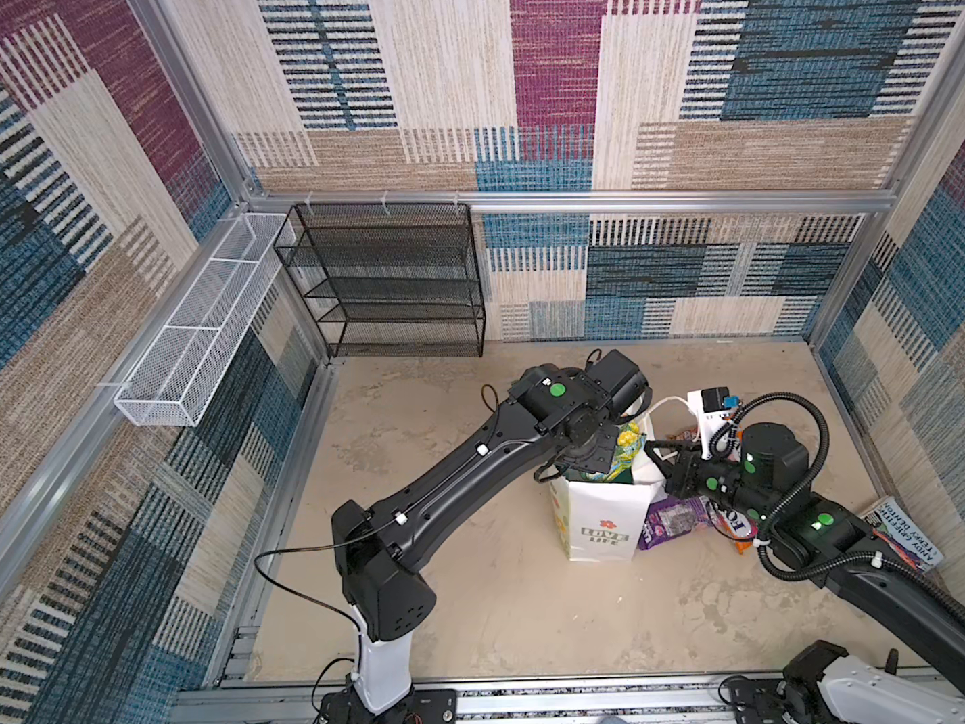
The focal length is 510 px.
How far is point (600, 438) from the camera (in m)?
0.68
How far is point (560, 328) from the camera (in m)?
1.25
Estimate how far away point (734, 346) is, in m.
1.24
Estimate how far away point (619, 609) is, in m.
0.85
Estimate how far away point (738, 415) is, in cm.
65.2
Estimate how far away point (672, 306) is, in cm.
121.8
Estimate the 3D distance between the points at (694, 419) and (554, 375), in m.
0.25
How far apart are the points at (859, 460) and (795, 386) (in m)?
0.20
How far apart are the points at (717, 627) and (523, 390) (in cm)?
57.5
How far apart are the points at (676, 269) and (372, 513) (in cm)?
89.8
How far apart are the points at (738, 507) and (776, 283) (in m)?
0.73
